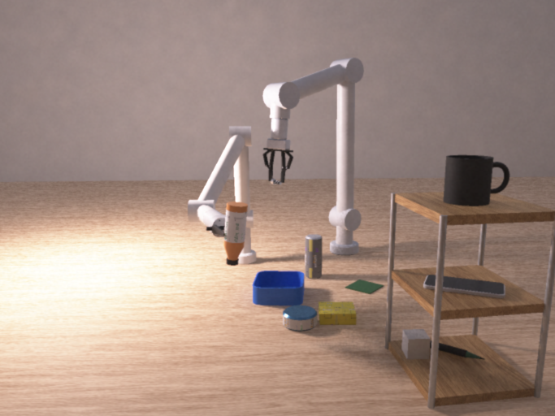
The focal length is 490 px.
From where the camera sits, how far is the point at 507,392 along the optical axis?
85.8 cm

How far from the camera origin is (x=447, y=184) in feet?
2.88

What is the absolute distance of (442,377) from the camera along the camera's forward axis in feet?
2.98

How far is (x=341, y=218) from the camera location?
174.3 centimetres

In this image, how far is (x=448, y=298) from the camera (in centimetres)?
86.2

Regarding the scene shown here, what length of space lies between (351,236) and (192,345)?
2.799 feet

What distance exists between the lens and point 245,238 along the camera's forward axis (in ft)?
5.48

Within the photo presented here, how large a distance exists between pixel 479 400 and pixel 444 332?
0.28 metres

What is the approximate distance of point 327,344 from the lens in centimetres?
108.2

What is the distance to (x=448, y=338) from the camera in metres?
1.07

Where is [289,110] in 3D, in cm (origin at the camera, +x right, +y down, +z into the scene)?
(3.9, -30.7, 154.4)

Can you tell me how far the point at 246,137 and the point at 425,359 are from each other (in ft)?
2.85

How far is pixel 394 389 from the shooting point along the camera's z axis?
0.90 m

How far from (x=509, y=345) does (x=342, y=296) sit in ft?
1.50

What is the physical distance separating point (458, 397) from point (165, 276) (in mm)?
994

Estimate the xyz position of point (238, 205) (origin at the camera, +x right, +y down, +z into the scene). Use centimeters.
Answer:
(-9.2, -0.5, 114.5)

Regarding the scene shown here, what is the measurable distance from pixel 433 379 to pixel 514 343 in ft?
1.19

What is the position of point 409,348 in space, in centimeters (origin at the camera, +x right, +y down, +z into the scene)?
(27.0, 28.7, 97.2)
